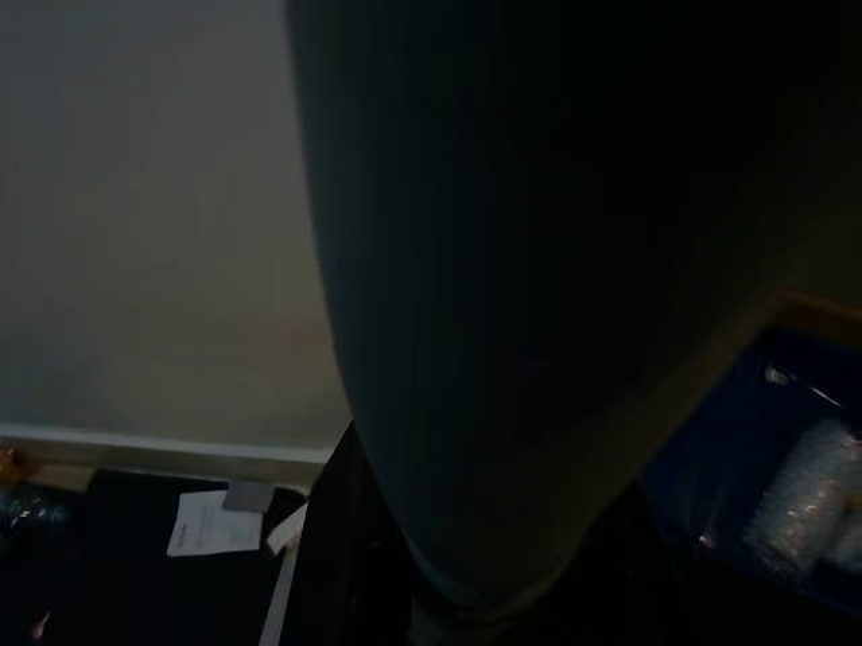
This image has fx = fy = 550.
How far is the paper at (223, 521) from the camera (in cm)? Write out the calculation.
Physical size ≈ 13.1 cm
Opposite edges: (176, 525), (262, 518)
Apparent size = √((262 − 176)² + (525 − 518)²) = 86 px
Distance = focal length × physical size / apparent size = 550 × 13.1 / 86 = 83.8 cm
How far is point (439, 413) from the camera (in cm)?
5.3
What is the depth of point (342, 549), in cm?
6.2
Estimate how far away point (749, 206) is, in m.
0.045
